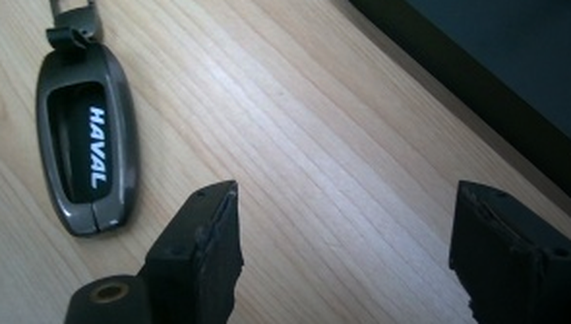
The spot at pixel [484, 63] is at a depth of 17.1 cm.
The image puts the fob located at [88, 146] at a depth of 18.6 cm.
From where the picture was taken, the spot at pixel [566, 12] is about 21.1 cm away.
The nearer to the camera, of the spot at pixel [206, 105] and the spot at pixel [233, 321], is the spot at pixel [233, 321].
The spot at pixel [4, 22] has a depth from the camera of 22.8 cm.
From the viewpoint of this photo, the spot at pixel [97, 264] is 18.1 cm away.
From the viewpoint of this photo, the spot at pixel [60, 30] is 18.8 cm away.
